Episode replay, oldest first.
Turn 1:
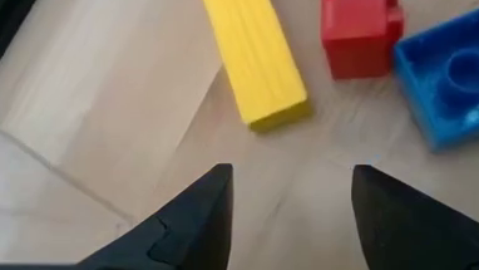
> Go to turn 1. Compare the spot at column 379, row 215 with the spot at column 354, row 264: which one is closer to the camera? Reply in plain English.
Looking at the spot at column 379, row 215 and the spot at column 354, row 264, what sits nearer the lens is the spot at column 379, row 215.
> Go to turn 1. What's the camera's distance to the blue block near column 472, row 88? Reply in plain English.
The blue block near column 472, row 88 appears at a camera distance of 10.9 cm.
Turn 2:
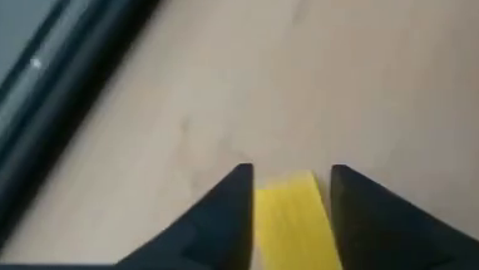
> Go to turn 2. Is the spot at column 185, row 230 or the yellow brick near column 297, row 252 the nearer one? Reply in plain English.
Depth-wise, of the spot at column 185, row 230 and the yellow brick near column 297, row 252, the nearer is the spot at column 185, row 230.
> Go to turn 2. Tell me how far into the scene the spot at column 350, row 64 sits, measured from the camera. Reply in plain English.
The distance from the camera to the spot at column 350, row 64 is 14.8 cm.
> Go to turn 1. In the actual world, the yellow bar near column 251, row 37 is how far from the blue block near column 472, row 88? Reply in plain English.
The vector from the yellow bar near column 251, row 37 to the blue block near column 472, row 88 has a length of 7.0 cm.
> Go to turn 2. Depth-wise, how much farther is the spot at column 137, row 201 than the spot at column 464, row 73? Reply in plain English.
Relative to the camera, the spot at column 137, row 201 is deeper than the spot at column 464, row 73 by 2.8 cm.
